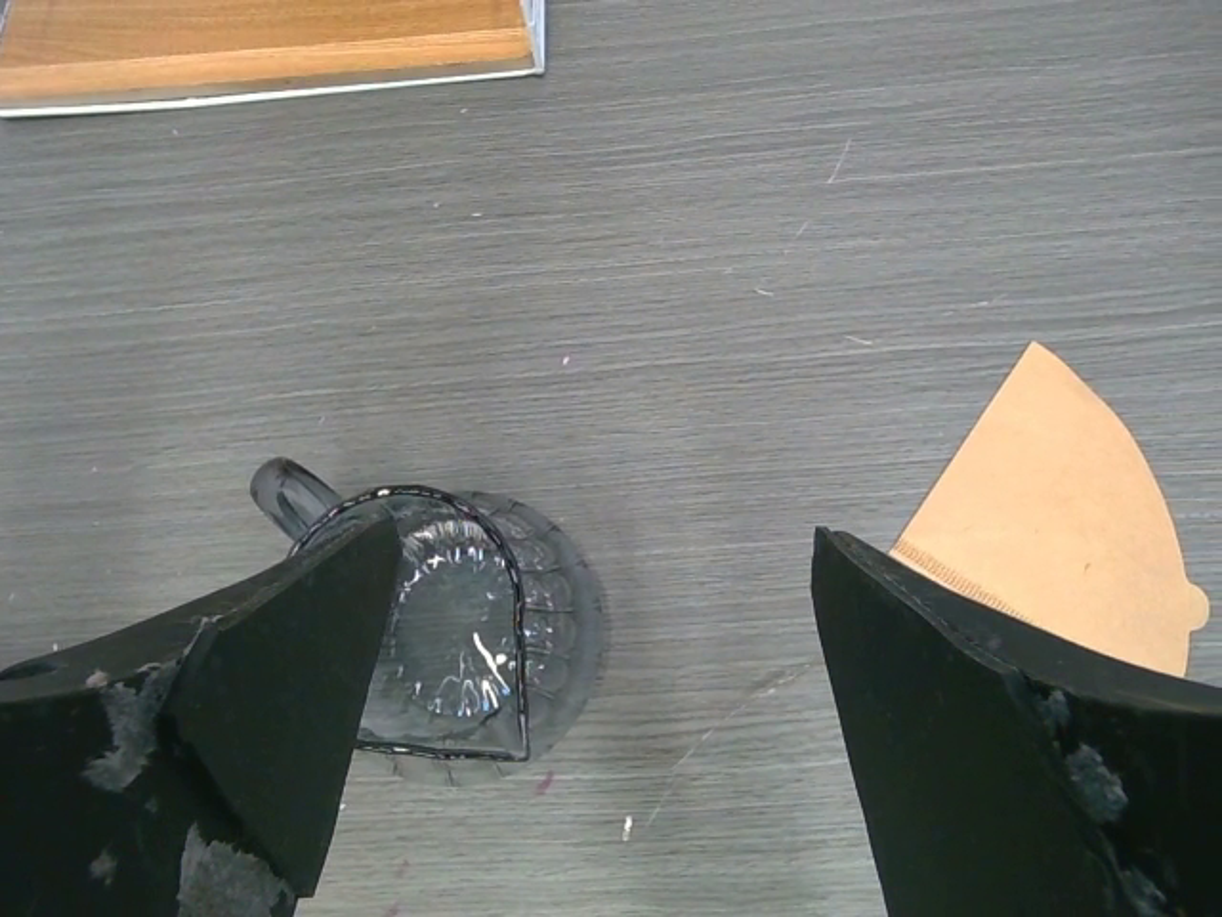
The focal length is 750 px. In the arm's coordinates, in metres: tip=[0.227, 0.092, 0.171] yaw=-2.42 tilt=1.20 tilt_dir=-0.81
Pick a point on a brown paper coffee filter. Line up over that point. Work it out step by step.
Brown paper coffee filter: at (1045, 524)
Where the gripper would land: (646, 628)
Gap right in the picture ≈ 0.163 m
Gap up in the picture ≈ 0.042 m
Picture right, in the arm's axes = (cos(yaw), sin(yaw)) = (cos(-2.42), sin(-2.42)) = (-0.751, -0.661)
Picture up, in the arm's axes = (-sin(yaw), cos(yaw)) = (0.661, -0.751)
Move = gap right · picture right + gap up · picture up = 0.163 · (-0.751, -0.661) + 0.042 · (0.661, -0.751) = (-0.095, -0.139) m
Goal = tip + move = (0.227, 0.092) + (-0.095, -0.139) = (0.132, -0.047) m
Distance to move = √((-0.095)² + (-0.139)²) = 0.168 m
Lined up to begin with (within 0.02 m)? 0.168 ≥ 0.02, so no
